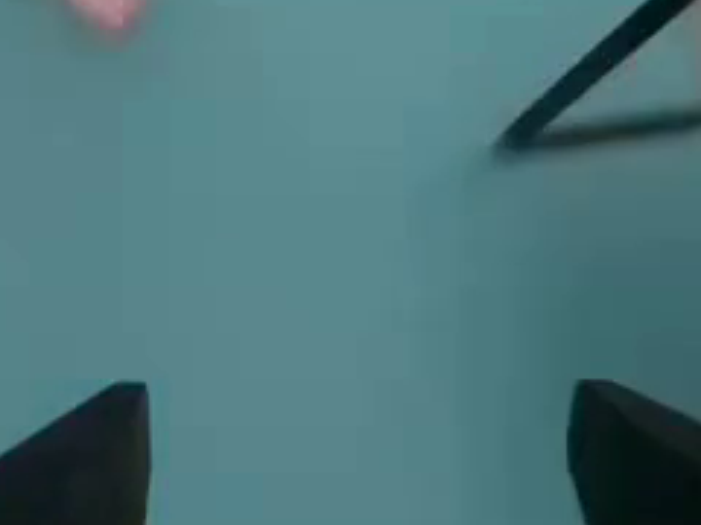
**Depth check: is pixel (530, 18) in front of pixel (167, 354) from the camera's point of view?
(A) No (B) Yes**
(A) No

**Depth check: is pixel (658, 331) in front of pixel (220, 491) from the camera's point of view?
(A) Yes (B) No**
(B) No

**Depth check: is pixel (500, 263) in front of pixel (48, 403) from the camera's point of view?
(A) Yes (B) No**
(B) No

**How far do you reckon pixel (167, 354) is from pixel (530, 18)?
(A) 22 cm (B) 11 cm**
(A) 22 cm

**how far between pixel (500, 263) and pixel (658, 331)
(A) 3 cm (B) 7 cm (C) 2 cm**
(B) 7 cm

